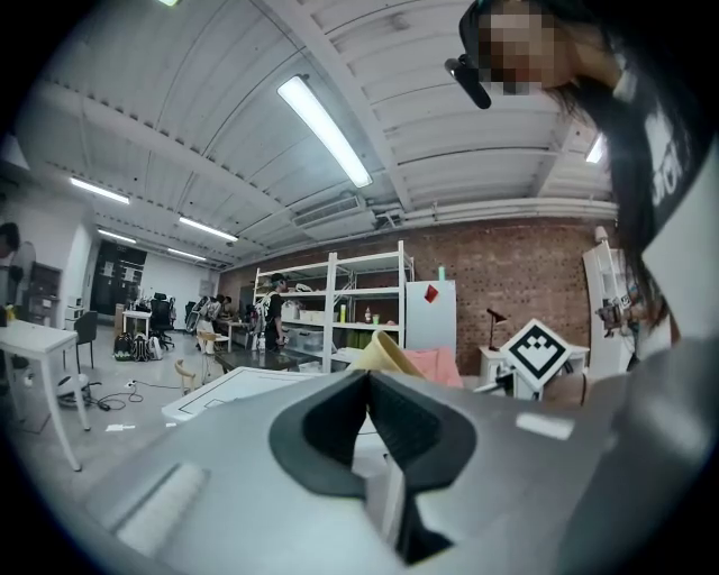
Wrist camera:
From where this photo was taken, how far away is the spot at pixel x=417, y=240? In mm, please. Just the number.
2580

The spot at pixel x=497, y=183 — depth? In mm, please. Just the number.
1817

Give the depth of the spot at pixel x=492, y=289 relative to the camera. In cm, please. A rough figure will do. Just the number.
201

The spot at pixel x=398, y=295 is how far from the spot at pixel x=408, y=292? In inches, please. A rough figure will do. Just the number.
19

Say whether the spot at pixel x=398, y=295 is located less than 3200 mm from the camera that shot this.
Yep.

